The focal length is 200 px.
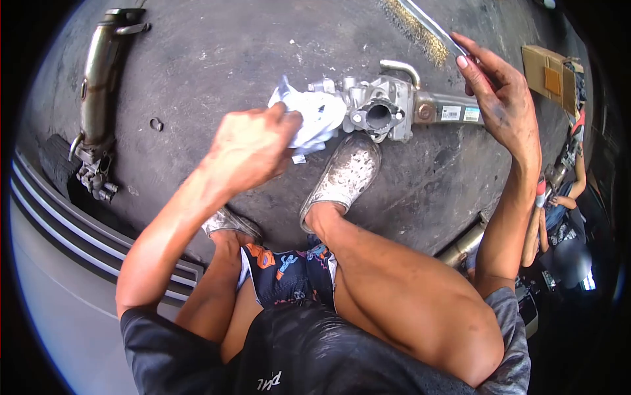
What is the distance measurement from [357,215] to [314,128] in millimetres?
386

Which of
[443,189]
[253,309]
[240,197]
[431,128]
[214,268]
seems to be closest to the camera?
[253,309]

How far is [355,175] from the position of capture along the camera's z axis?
421 millimetres

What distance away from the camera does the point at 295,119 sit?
0.218m

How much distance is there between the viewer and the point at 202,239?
1.967ft

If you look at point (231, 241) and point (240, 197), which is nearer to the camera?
point (231, 241)

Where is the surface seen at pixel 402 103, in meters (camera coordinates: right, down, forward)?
(0.125, -0.150, 0.259)

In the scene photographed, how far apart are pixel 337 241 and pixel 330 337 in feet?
0.680

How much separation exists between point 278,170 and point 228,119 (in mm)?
86

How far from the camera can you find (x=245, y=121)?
188mm

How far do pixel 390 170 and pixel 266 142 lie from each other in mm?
371

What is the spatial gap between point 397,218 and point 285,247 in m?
0.381

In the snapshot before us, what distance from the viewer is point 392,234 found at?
0.668 m

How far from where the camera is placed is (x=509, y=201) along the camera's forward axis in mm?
174

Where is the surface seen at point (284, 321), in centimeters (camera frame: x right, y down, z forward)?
(-4.0, 14.0, 20.7)

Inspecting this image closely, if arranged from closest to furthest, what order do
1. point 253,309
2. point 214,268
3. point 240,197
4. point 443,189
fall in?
point 253,309
point 214,268
point 240,197
point 443,189

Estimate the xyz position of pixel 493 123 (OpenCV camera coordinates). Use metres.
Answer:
(0.178, -0.081, 0.135)

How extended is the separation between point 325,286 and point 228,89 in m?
0.404

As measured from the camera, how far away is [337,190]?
1.355ft

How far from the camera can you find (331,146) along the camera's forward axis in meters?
0.430

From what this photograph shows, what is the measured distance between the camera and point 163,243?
0.580 feet

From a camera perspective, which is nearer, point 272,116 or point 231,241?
point 272,116

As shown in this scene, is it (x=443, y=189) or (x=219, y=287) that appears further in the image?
(x=443, y=189)
